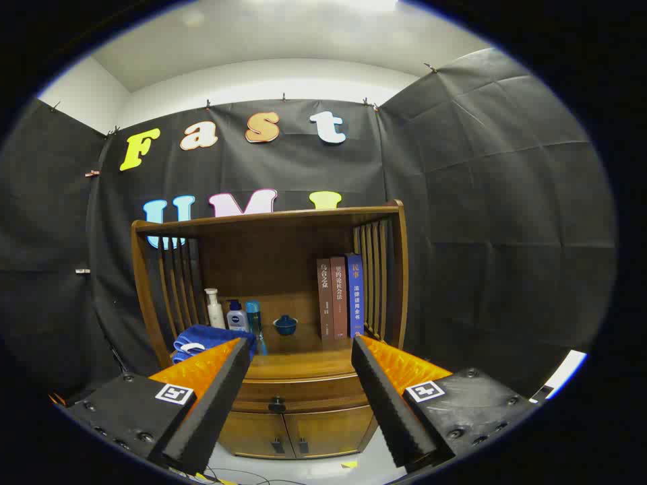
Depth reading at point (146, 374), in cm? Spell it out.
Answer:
Eighty centimetres
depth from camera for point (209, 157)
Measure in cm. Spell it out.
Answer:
One hundred two centimetres
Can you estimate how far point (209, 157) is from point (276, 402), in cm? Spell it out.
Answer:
One hundred twenty-seven centimetres
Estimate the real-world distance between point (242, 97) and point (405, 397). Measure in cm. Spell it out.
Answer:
One hundred seventy centimetres
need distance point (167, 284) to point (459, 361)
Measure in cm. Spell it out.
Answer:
One hundred sixteen centimetres
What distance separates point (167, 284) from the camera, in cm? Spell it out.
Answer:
Forty-three centimetres
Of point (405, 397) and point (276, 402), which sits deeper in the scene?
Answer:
Point (276, 402)
